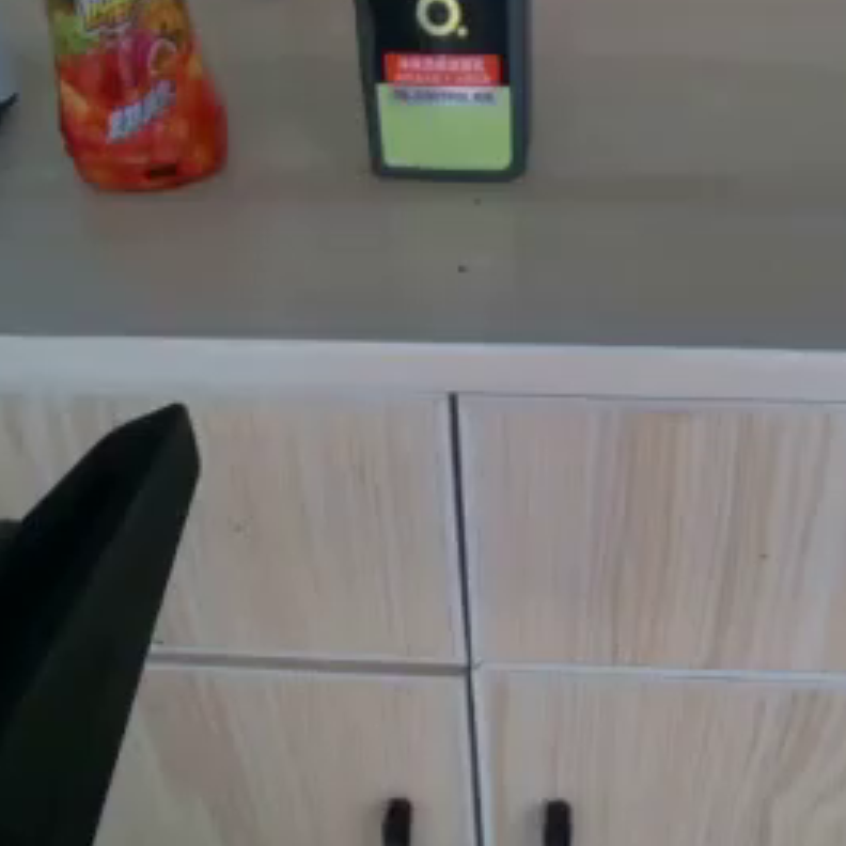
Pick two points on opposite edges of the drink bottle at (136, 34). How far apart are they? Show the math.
Physical size ~ 5.1 cm
Edge pixels: (52, 54), (193, 22)
Apparent size = sqrt((193 - 52)**2 + (54 - 22)**2) = 145 px
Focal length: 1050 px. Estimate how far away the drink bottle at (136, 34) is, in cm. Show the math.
Depth = focal length * physical size / apparent size = 1050 * 5.1 / 145 = 36.9 cm
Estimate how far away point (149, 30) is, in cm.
37.6
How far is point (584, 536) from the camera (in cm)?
38.4
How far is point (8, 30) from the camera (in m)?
0.57
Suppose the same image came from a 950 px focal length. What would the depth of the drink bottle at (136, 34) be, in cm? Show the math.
Depth = focal length * physical size / apparent size = 950 * 5.1 / 145 = 33.4 cm
